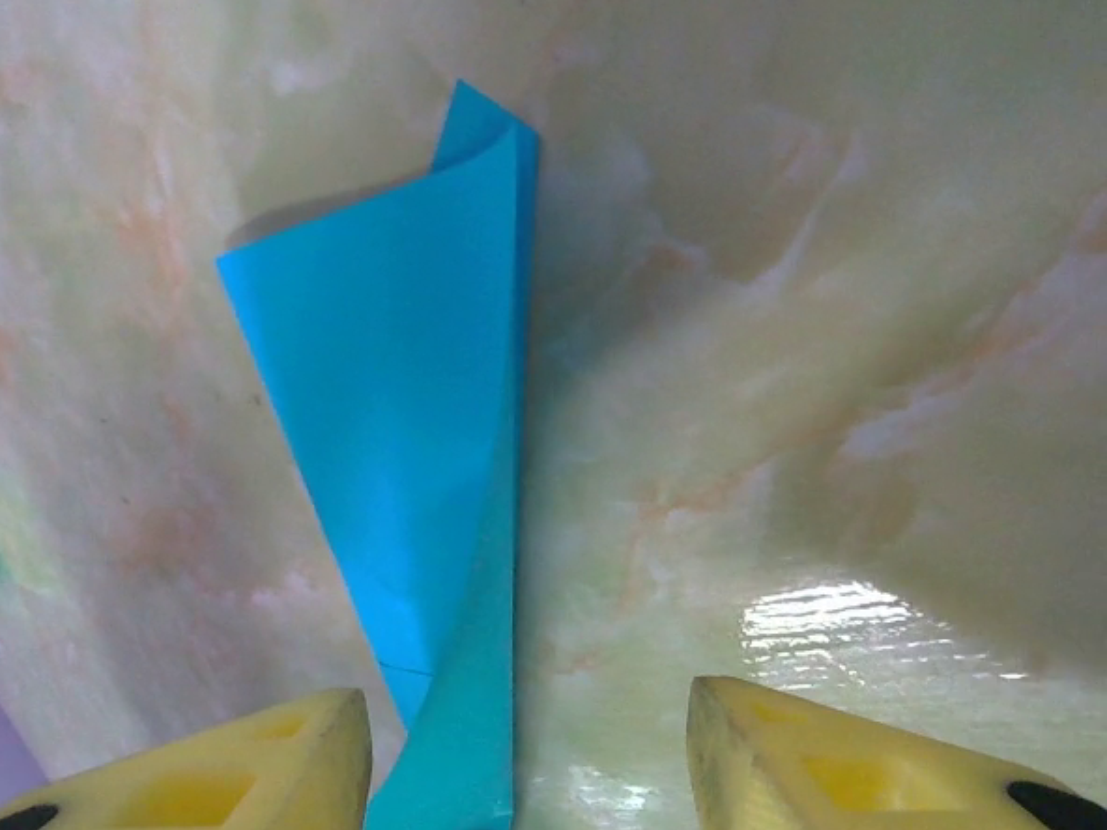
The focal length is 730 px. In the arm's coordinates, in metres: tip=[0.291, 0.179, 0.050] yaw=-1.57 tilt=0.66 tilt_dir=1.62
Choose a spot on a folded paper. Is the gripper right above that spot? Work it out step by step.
Folded paper: at (406, 451)
Where the gripper would land: (664, 571)
Error right in the image ≈ -0.052 m
Error up in the image ≈ 0.009 m
Image right, in the arm's axes = (cos(yaw), sin(yaw)) = (cos(-1.57), sin(-1.57)) = (0.001, -1.000)
Image up, in the arm's axes = (-sin(yaw), cos(yaw)) = (1.000, 0.001)
Move = error right × image right + error up × image up = -0.052 × (0.001, -1.000) + 0.009 × (1.000, 0.001) = (0.009, 0.052) m
Goal = tip + move = (0.291, 0.179) + (0.009, 0.052) = (0.300, 0.231) m
Distance to move = √(0.009² + 0.052²) = 0.053 m
Lined up (within 0.02 m)? 0.053 ≥ 0.02, so no
